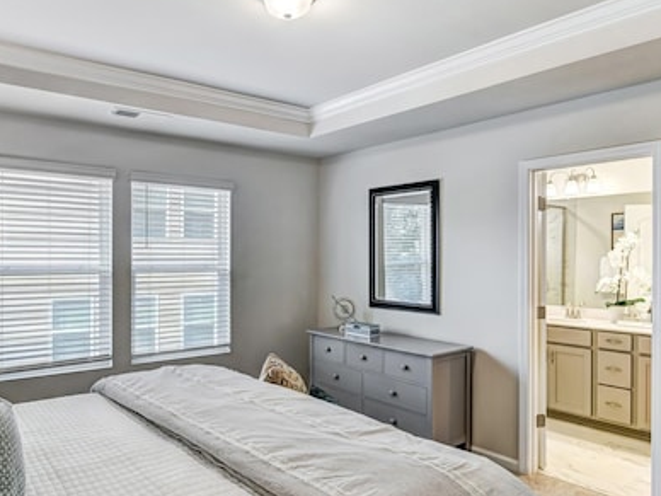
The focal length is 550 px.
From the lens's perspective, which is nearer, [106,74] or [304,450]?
[304,450]

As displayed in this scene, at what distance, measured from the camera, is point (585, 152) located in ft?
11.0

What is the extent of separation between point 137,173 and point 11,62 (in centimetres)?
124

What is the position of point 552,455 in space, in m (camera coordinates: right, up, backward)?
(1.58, -1.49, -4.05)

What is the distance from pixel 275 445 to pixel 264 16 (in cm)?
194

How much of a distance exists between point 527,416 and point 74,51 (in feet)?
11.5

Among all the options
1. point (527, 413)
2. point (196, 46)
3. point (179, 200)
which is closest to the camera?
point (196, 46)

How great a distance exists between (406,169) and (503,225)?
0.97 m

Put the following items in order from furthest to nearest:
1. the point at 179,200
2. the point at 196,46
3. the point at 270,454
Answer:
the point at 179,200 → the point at 196,46 → the point at 270,454

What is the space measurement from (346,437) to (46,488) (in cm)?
102

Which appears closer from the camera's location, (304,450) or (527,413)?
(304,450)

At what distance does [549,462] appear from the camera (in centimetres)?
391

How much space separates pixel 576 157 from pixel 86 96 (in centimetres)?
292

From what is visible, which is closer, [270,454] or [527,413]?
[270,454]

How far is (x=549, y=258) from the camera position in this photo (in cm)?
567

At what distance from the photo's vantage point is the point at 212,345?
176 inches

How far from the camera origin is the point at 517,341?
12.1 ft

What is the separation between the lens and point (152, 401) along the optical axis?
249cm

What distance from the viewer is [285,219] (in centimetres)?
498

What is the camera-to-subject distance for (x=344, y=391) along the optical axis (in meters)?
4.33

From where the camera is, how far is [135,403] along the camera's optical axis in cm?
252

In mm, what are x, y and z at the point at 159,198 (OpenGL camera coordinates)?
(-1318, 378, -4184)

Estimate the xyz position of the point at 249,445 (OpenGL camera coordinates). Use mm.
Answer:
(-285, -690, -1908)
